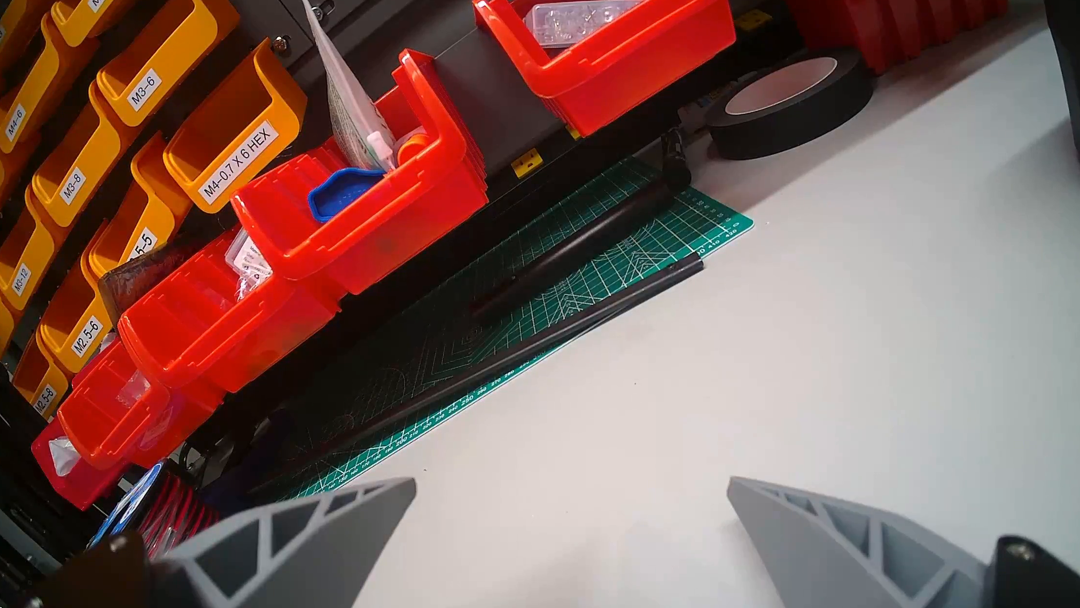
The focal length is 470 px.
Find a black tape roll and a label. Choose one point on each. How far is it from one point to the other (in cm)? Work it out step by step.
Black tape roll: at (810, 95), depth ≈ 25.7 cm
Label: at (239, 159), depth ≈ 26.3 cm
Offset in the image plane ≈ 34.6 cm
Depth offset = 26.3 - 25.7 = 0.6 cm
Distance = √(offset in the image plane² + depth offset²) = √(34.6² + 0.6²) = 34.6 cm
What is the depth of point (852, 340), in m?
0.152
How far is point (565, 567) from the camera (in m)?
0.151
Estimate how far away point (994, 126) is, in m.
0.182
